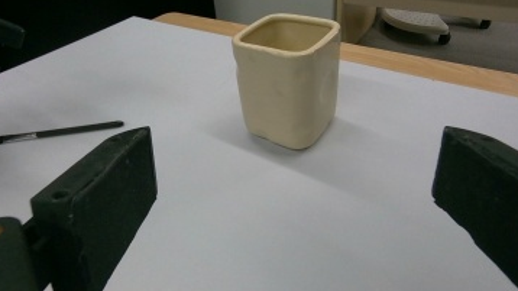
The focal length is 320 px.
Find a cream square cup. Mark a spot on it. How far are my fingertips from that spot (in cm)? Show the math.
Where the fingertips would meet: at (290, 144), depth ≈ 11.2 cm
Cream square cup: at (285, 64), depth ≈ 24.8 cm
Ahead = object depth − fingertip depth = 24.8 − 11.2 = 13.6 cm
Right of the fingertips ≈ 0.7 cm
Down from the fingertips ≈ -5.3 cm
Straight-line distance = √(ahead² + right² + down²) = √(13.6² + 0.7² + (-5.3)²) = 14.6 cm
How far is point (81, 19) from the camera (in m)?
1.17
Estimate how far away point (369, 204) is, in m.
0.26
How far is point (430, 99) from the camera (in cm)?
36.1
